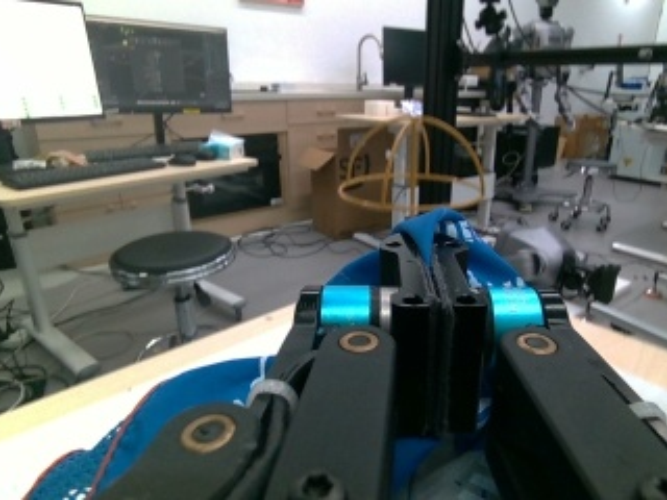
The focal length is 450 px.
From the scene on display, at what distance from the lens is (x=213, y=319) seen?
1.861m

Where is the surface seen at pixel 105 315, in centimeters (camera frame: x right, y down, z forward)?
(-93.9, 27.2, 196.1)

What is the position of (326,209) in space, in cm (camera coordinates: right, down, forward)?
(-3.8, -24.7, 277.2)

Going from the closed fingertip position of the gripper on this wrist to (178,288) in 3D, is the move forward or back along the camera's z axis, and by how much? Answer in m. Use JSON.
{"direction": "forward", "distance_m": 1.231}

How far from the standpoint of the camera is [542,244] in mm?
1859

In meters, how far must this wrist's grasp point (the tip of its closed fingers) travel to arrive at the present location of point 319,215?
2.736

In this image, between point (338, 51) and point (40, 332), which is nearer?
point (40, 332)

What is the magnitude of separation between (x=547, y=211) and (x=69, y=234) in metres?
2.969

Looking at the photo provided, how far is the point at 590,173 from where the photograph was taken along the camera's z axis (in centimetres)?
280.5

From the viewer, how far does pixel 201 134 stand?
2.594 meters

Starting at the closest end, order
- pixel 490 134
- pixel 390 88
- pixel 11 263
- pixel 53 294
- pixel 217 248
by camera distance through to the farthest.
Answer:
pixel 217 248, pixel 53 294, pixel 11 263, pixel 490 134, pixel 390 88

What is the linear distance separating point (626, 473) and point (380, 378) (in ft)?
0.103

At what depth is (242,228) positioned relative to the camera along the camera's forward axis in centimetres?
286.7

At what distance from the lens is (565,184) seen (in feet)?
11.874

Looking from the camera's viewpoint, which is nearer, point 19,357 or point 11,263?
point 19,357

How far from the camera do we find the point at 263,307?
77.24 inches

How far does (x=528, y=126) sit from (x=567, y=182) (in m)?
0.764

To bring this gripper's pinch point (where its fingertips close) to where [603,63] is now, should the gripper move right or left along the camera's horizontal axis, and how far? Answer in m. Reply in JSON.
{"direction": "right", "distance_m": 0.579}

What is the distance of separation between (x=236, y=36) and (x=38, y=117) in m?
1.925

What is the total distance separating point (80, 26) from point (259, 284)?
47.20 inches

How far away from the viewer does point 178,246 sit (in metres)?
1.295

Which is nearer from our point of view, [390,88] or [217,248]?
[217,248]

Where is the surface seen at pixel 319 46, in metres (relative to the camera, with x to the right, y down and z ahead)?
(-0.098, -1.556, 3.478)

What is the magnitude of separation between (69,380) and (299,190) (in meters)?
1.814

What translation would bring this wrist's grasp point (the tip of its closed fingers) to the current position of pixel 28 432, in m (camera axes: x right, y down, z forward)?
(-0.283, 0.150, 0.303)

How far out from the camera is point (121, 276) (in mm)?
1186

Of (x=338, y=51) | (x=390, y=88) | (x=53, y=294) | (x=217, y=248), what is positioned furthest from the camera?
(x=338, y=51)
